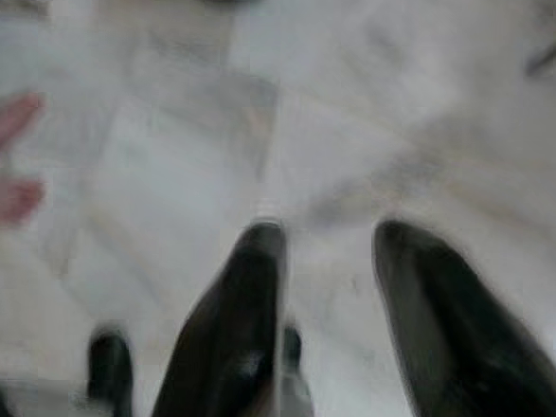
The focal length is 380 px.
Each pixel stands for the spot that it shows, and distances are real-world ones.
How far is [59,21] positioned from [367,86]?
0.71 meters

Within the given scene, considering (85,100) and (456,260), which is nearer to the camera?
(456,260)

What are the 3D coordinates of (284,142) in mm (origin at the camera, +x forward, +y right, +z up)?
(741, 13, 127)

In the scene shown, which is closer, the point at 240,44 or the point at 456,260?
the point at 456,260

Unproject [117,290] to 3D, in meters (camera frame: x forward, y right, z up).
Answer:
(0.686, -0.286, -0.146)

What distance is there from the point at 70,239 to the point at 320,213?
18.51 inches

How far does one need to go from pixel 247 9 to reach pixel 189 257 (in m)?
0.56

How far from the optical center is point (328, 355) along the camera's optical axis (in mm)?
633

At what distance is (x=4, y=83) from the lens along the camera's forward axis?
0.85 meters

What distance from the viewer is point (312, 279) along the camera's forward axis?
0.67 m

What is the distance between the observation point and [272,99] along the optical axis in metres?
0.78

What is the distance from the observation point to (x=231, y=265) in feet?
0.23

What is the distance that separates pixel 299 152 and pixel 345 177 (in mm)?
99

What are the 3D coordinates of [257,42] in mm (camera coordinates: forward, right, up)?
(829, -45, 360)

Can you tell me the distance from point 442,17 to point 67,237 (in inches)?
35.47

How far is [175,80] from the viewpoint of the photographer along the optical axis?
32.25 inches

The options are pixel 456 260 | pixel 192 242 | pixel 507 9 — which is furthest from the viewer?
pixel 507 9

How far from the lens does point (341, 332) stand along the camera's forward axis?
0.64 metres

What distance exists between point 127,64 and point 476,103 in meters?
0.75

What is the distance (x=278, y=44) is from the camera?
2.698ft

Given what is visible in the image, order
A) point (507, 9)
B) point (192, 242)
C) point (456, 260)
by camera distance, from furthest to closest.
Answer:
point (507, 9)
point (192, 242)
point (456, 260)

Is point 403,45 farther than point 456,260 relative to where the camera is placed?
Yes

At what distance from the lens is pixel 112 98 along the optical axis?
821mm
